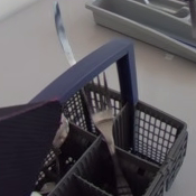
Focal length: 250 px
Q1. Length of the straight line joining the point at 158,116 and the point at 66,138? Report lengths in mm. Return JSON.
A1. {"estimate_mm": 110}

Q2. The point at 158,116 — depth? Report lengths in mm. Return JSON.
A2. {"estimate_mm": 283}

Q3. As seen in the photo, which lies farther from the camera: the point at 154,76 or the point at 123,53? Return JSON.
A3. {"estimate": "point at 154,76"}

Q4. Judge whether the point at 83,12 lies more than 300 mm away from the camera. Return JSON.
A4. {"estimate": true}

